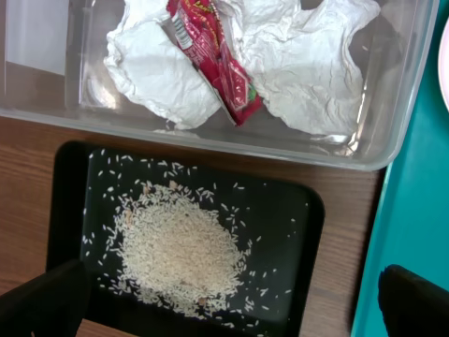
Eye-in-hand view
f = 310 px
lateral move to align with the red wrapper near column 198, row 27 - left by 3.3 centimetres
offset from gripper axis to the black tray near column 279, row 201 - right by 4.3 centimetres, down by 9.0 centimetres
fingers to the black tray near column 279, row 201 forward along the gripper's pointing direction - 18.7 centimetres
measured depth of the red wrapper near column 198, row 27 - 26.9 centimetres
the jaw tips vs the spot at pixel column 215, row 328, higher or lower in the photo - higher
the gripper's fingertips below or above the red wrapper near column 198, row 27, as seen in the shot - below
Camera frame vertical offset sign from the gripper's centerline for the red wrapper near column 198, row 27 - up
